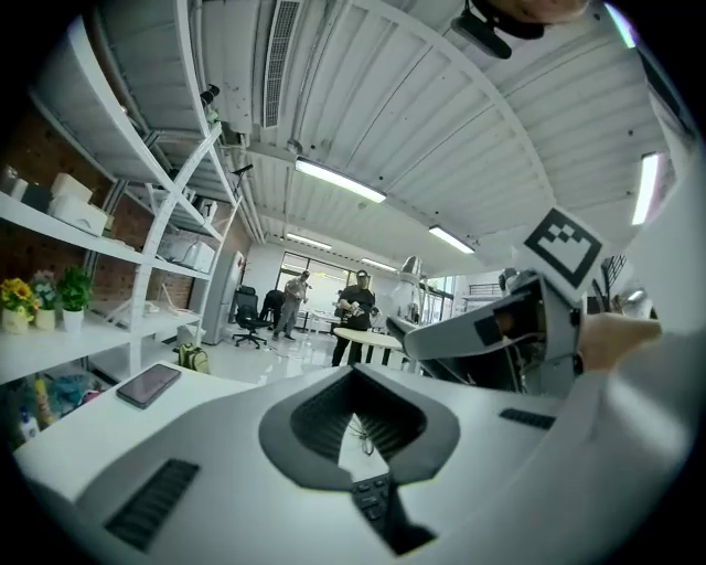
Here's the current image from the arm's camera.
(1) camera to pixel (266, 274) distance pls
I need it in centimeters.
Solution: 465.4 cm.
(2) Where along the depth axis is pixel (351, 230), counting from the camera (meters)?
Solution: 4.059 m.
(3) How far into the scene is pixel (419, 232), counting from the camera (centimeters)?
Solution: 345.0 cm.
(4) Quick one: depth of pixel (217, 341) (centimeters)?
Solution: 209.4 cm.
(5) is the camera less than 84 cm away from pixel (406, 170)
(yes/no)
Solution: No.
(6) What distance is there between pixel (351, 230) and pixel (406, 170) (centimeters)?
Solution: 225.4 cm.
